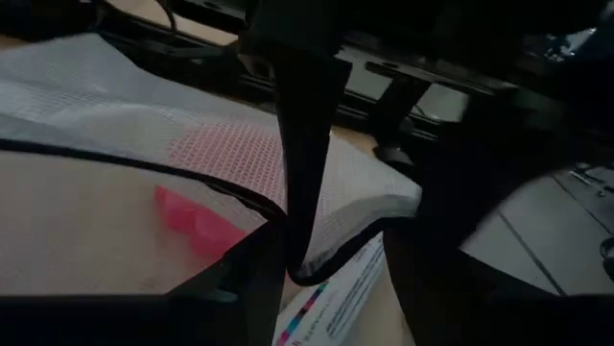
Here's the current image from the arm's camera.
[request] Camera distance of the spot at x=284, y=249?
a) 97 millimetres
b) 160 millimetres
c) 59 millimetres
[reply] a
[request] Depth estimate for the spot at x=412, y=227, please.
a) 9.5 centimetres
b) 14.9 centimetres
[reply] a
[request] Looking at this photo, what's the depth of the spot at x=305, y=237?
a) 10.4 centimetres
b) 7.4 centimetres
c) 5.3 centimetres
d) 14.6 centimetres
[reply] a
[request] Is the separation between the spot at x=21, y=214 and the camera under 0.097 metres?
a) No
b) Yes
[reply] a
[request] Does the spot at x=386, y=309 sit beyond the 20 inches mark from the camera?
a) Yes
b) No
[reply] b
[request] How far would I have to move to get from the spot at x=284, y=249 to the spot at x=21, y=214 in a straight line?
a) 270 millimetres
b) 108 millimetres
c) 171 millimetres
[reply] c
